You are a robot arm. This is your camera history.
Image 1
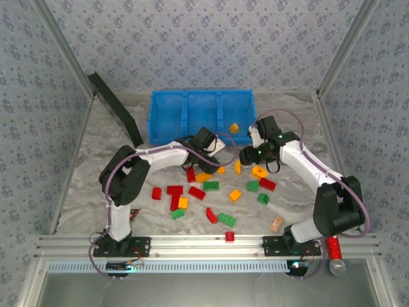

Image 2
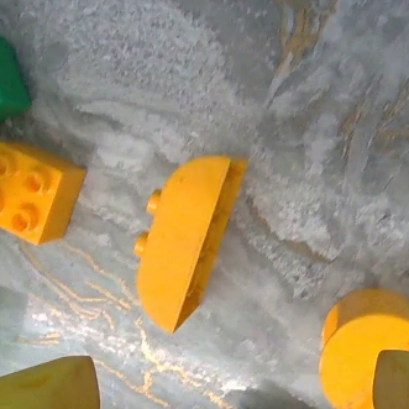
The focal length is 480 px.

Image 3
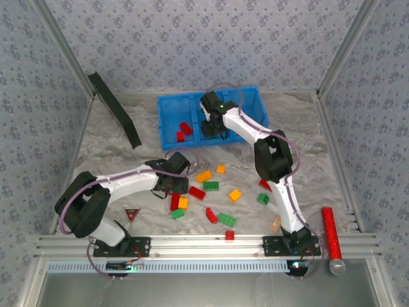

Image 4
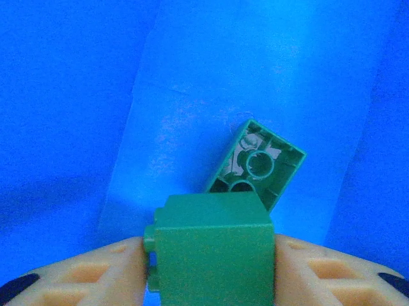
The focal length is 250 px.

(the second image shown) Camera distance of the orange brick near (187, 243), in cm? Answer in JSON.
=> {"answer_cm": 16.1}
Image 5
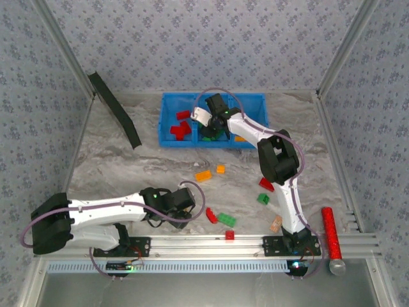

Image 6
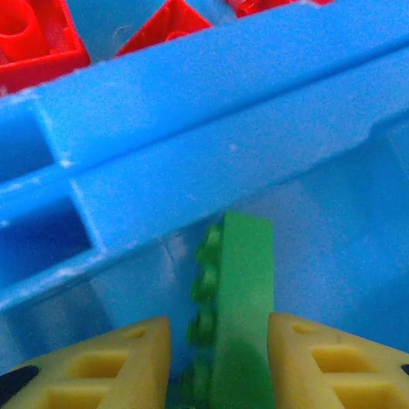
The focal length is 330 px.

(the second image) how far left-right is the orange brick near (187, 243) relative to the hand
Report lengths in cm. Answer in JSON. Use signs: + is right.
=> {"right_cm": -1.6}
